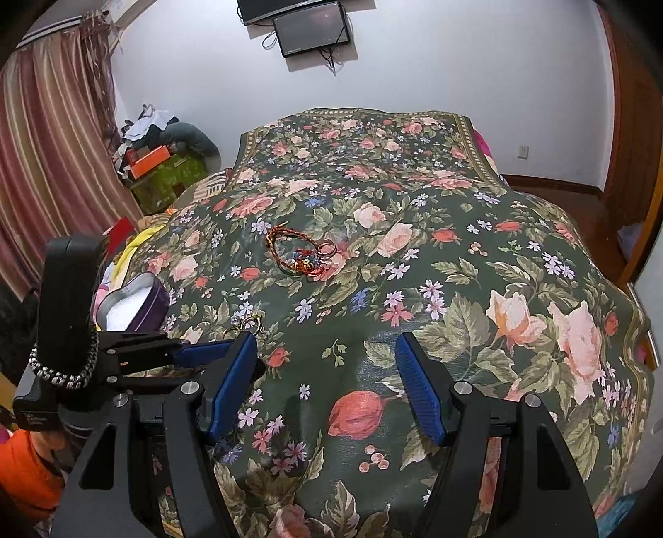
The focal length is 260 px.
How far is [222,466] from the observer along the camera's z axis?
0.374ft

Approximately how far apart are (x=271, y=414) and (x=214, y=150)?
1904 mm

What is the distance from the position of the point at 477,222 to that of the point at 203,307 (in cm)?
27.1

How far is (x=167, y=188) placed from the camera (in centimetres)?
137.6

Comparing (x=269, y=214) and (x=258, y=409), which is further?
(x=269, y=214)

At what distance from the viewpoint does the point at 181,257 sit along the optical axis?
0.324m

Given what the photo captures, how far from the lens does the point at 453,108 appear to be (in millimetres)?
1130

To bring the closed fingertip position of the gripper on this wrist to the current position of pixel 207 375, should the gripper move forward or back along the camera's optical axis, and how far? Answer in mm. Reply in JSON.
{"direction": "back", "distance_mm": 47}

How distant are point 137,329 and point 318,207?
0.804 ft

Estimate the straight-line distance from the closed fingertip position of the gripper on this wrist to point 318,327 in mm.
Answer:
47

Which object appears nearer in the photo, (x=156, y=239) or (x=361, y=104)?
(x=156, y=239)

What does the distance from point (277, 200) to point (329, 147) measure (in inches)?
15.88

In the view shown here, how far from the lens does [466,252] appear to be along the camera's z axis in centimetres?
15.0

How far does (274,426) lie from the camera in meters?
0.133

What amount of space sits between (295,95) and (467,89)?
1036 mm

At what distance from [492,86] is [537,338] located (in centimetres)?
165.0

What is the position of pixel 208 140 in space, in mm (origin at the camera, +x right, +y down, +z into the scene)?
(-803, -934, 1496)

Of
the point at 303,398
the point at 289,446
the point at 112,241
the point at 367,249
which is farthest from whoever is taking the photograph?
the point at 112,241

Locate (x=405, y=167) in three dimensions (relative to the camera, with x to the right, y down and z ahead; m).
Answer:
(0.203, -0.261, 0.571)

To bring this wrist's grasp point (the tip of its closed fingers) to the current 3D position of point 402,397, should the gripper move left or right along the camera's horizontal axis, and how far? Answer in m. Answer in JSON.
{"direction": "right", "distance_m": 0.035}

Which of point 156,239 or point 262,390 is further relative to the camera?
point 156,239

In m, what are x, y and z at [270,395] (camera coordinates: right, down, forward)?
(-0.035, 0.082, 0.158)

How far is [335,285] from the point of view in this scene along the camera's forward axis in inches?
8.44

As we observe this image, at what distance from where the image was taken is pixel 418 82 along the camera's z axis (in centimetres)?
107.4

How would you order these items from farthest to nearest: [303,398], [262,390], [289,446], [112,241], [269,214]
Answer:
1. [112,241]
2. [269,214]
3. [262,390]
4. [303,398]
5. [289,446]

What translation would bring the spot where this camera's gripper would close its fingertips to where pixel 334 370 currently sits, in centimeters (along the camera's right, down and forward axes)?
(0.5, 1.8, 0.9)

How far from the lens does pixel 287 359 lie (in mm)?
170
